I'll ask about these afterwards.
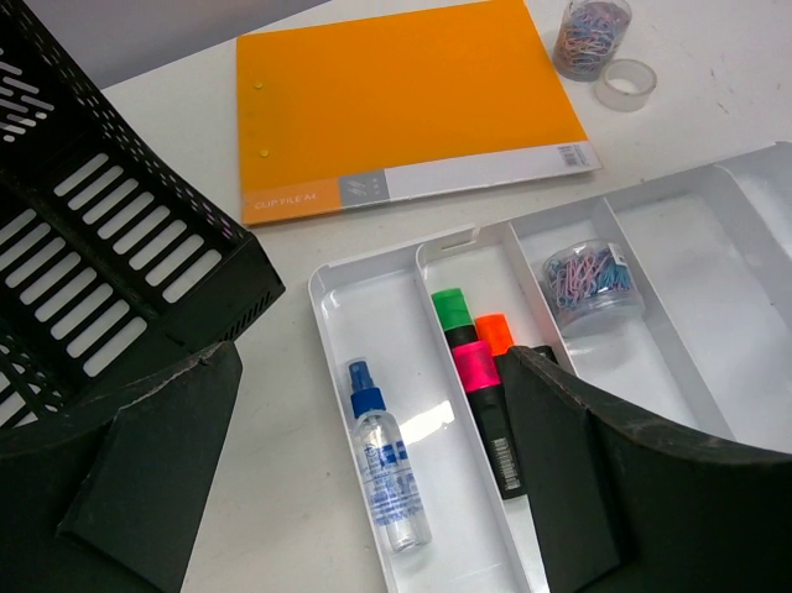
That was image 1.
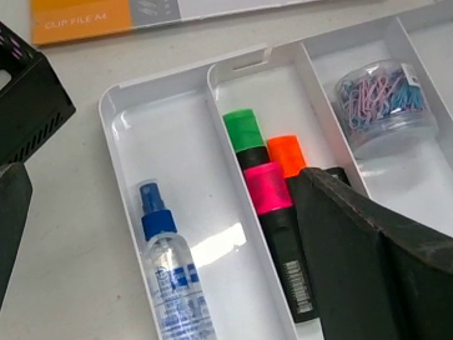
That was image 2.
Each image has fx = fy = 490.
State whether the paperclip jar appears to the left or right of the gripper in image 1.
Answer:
right
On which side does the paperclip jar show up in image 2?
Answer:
right
